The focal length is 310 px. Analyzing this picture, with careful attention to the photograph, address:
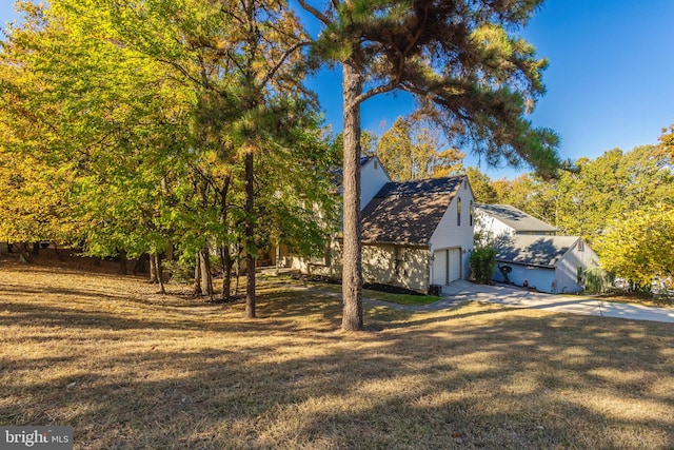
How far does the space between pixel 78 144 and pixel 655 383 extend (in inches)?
519

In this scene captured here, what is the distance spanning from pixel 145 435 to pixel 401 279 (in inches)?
544

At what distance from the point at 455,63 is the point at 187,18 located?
7.32m

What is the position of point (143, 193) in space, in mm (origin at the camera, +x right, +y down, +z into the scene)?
(-5140, -840, 8320)

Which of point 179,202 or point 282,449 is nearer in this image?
point 282,449

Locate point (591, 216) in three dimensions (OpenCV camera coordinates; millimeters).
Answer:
(21572, -715, 26531)

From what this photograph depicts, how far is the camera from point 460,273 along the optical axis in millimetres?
18094

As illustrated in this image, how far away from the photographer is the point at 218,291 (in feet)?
49.9

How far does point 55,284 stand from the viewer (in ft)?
36.7

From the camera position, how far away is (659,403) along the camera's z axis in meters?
3.85

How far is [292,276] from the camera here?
19.4 metres

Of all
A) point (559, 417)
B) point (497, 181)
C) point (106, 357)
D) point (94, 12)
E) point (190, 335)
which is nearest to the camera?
point (559, 417)

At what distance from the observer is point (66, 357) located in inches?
171

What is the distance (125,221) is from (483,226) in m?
24.6

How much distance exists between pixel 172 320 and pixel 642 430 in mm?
9063

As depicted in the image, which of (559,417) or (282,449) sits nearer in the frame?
(282,449)

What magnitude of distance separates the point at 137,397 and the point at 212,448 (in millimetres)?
1343

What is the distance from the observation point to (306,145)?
427 inches

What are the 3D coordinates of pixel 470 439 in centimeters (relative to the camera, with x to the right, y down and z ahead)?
(125, 201, 292)

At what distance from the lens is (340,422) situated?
10.2ft

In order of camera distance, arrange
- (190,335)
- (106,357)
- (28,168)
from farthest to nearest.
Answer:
(28,168) → (190,335) → (106,357)

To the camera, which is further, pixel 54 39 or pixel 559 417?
pixel 54 39

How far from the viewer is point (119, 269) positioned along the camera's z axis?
19797 millimetres
